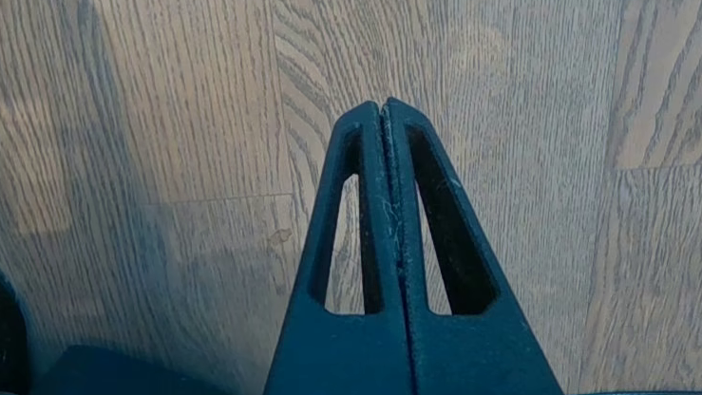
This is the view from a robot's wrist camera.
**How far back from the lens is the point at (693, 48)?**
Roughly 44.5 cm from the viewpoint.

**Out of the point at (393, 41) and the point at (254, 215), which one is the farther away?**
The point at (254, 215), by depth.

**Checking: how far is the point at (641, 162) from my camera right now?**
About 48.7 cm from the camera.

